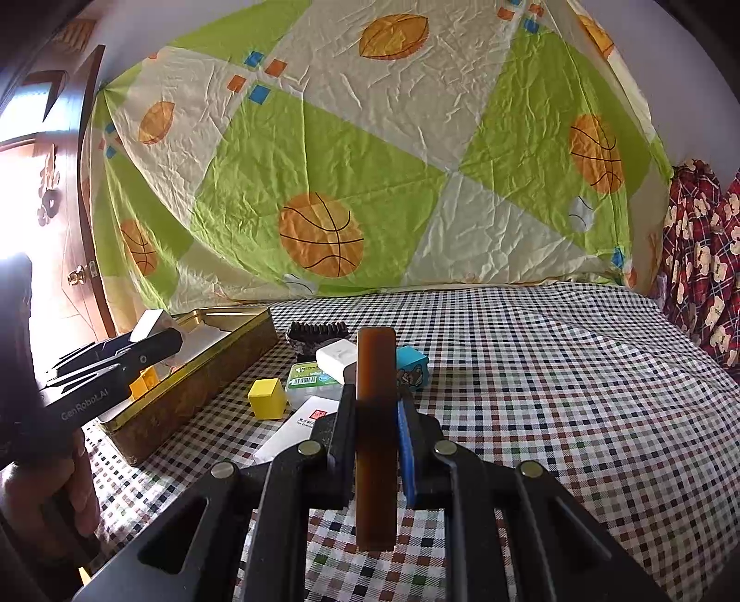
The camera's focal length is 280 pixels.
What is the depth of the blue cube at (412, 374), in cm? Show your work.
Actual size ≈ 4.2 cm
Edge pixels: (411, 347), (414, 392)
Size in pixels = √((414 - 411)² + (392 - 347)²) = 45 px
Depth = focal length · actual size / size in pixels = 280 · 4.2 / 45 = 26.1 cm
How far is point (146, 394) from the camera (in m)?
0.196
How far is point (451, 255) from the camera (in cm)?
46.6
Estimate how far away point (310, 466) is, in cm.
7.0
